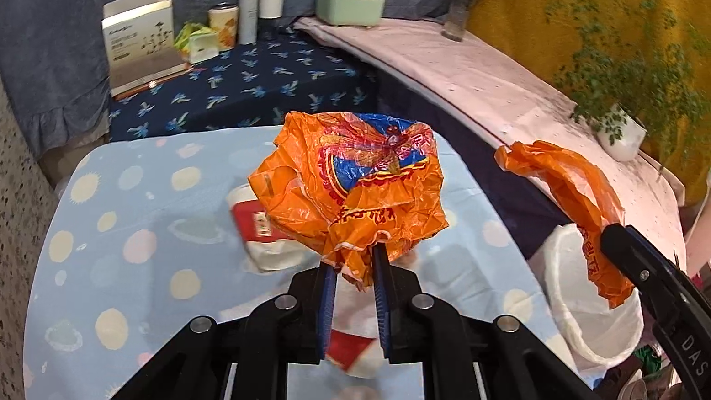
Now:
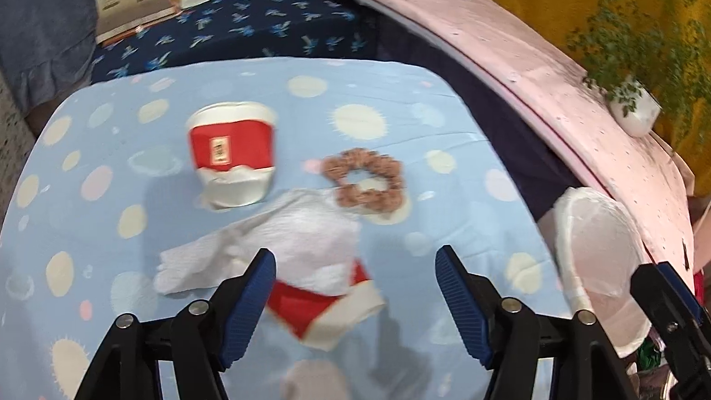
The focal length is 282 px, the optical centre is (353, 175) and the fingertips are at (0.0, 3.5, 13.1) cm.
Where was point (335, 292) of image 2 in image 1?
[373, 335]
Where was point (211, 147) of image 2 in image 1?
[254, 221]
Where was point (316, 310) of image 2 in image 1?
[359, 349]
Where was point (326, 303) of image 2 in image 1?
[366, 344]
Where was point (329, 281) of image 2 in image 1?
[368, 328]
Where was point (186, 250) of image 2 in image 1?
[243, 307]
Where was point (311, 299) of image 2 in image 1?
[355, 341]
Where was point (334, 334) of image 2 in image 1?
[373, 367]
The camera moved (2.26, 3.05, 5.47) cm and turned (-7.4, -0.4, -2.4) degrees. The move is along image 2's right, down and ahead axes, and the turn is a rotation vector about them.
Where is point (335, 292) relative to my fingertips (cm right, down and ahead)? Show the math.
In image 1: (373, 335)
Lens distortion: too large to triangulate
Estimated depth ≈ 15.2 cm
Right of the camera ≈ -1.0 cm
Down from the camera ≈ 6.8 cm
From the fingertips = (right, down, depth) - fingertips = (-1.0, 6.8, 15.2) - (0.0, 3.5, 13.1) = (-1.0, 3.3, 2.1) cm
Between the fingers? no
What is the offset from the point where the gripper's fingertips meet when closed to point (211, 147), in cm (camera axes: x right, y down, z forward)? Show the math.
In image 1: (254, 221)
Lens distortion: too large to triangulate
Estimated depth ≈ 21.9 cm
Right of the camera ≈ -12.2 cm
Down from the camera ≈ -2.4 cm
From the fingertips = (right, down, depth) - fingertips = (-12.2, -2.4, 21.9) - (0.0, 3.5, 13.1) = (-12.2, -5.9, 8.8) cm
Between the fingers? no
